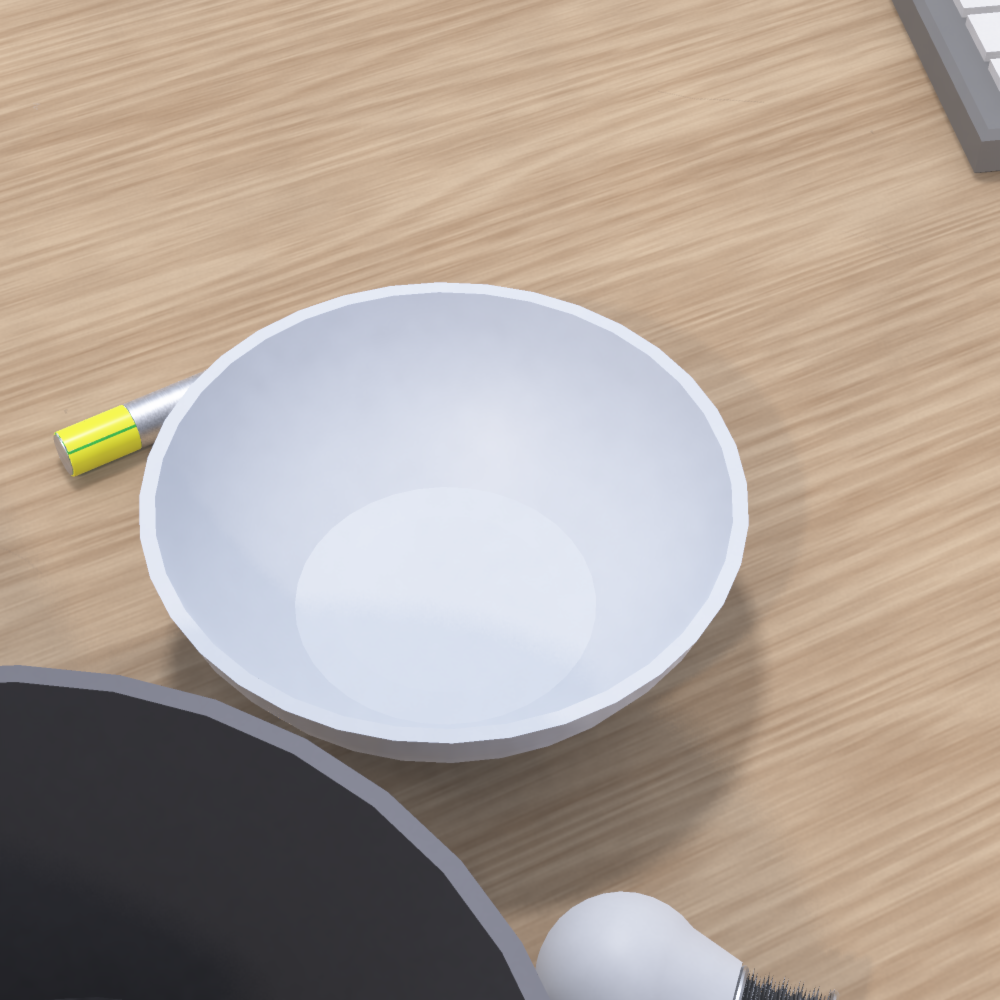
Can you see whether the surface at 499,940 or the bowl @ 443,519 is farther from the camera?
Answer: the bowl @ 443,519
Camera distance of the surface at 910,291? Round it.
Answer: 0.49m
In this picture, how far from the camera is the surface at 74,70? Round it.
Answer: 0.54m
